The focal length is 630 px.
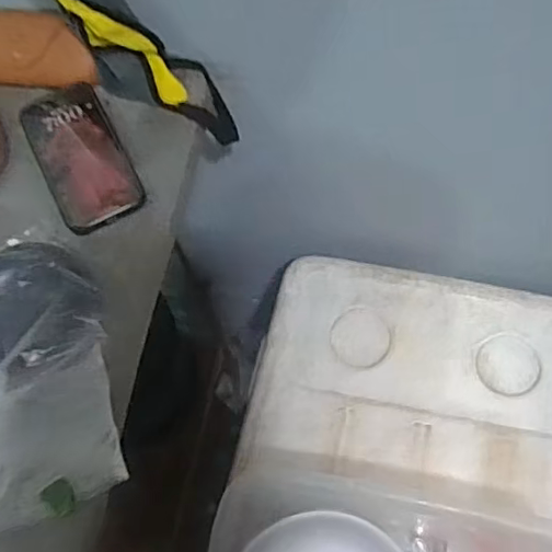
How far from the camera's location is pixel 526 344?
0.823m

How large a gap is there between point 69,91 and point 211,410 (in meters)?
0.684

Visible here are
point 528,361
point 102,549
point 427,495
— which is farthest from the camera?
point 102,549

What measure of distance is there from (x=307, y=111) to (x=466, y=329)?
0.355 metres

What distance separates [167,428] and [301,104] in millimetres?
648

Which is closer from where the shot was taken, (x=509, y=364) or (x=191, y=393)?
(x=509, y=364)

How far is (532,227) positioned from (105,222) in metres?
0.619

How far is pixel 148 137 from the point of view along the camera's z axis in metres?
0.599

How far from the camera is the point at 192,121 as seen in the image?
62.3 cm

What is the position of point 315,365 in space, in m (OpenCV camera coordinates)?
(0.054, 0.121, 0.843)

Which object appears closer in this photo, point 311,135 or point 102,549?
point 311,135

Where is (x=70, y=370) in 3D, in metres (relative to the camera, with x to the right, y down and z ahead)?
(-0.150, 0.070, 0.458)

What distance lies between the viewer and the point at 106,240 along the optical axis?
55.3cm

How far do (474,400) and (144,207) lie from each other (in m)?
0.499

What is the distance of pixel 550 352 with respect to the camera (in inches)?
32.02

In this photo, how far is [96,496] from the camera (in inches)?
18.36

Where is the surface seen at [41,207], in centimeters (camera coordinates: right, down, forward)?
(-21.3, -6.1, 57.8)

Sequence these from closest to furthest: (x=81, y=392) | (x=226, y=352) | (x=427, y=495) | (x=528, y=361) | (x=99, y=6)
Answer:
(x=81, y=392) < (x=99, y=6) < (x=427, y=495) < (x=528, y=361) < (x=226, y=352)

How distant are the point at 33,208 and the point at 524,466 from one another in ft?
2.065

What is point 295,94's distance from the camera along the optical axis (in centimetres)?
73.8

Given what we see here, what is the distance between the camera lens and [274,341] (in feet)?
2.762

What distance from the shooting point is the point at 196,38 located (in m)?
0.634

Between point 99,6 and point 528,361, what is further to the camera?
point 528,361
